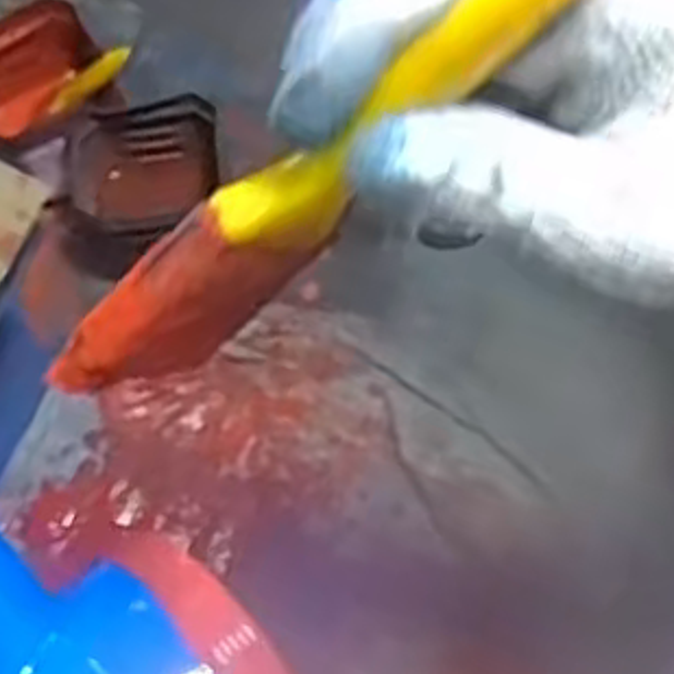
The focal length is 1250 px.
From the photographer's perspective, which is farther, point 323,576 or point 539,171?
point 323,576

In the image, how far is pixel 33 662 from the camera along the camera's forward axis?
0.895ft

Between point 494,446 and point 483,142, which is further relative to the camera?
point 494,446

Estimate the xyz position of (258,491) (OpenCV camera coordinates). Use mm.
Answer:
(-44, 87, 727)

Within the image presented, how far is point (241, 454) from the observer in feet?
2.412

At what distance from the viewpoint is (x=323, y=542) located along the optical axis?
2.344 feet

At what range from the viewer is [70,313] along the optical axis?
0.777 metres

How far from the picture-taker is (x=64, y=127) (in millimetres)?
738

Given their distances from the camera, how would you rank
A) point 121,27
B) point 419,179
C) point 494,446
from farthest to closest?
point 121,27
point 494,446
point 419,179

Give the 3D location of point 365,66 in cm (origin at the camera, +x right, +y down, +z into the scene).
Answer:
(0.6, -5.4, 24.6)

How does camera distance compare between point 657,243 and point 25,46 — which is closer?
point 657,243

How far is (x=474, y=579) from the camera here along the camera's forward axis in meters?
0.699

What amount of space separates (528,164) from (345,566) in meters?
0.481

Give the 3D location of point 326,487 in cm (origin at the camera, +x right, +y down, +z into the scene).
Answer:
(-0.6, 8.5, 72.2)

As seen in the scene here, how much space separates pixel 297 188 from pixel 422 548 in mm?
466

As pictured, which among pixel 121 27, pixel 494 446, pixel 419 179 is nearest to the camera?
pixel 419 179

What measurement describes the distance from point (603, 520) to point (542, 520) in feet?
0.109

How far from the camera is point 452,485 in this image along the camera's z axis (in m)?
0.700

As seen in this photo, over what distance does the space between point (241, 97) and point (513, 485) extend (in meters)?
0.323

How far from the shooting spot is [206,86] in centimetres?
84.0

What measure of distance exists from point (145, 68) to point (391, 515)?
33.5cm

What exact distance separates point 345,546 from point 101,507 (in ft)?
0.456

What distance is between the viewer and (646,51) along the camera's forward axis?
0.820ft
